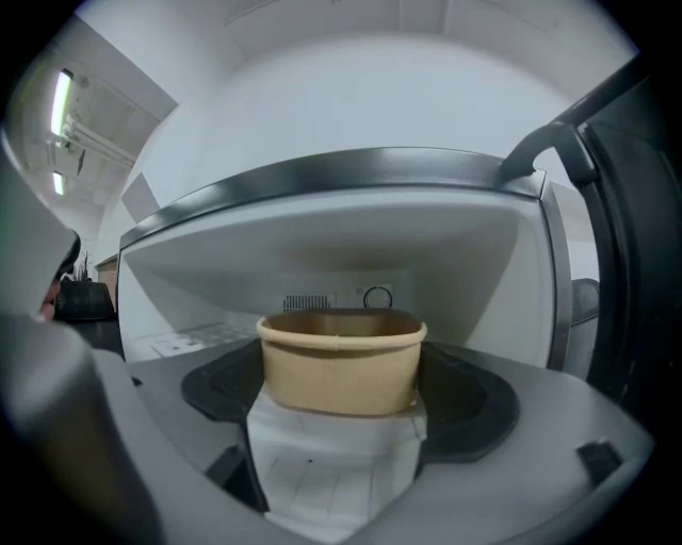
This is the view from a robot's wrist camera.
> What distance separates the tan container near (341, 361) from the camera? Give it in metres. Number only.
0.063
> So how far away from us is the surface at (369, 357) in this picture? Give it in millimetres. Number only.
62
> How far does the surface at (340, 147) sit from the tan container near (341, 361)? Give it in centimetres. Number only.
46.9
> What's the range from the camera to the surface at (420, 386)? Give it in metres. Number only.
0.068
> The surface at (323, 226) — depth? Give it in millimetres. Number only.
78
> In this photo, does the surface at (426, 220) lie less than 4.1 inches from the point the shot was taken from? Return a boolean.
true
